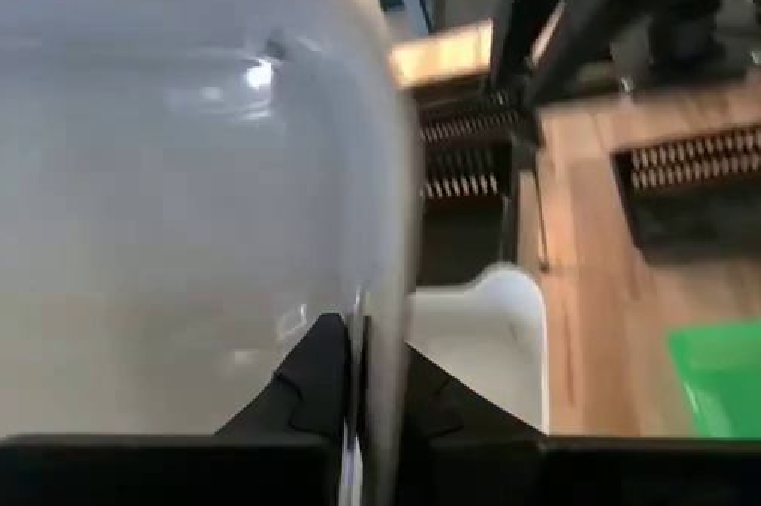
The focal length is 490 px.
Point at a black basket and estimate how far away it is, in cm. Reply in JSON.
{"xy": [704, 182], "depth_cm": 44.7}
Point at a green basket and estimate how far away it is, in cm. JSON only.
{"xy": [731, 357], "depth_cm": 36.3}
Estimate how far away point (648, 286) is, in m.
0.430
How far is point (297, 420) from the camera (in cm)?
6.1
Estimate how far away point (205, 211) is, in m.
0.166
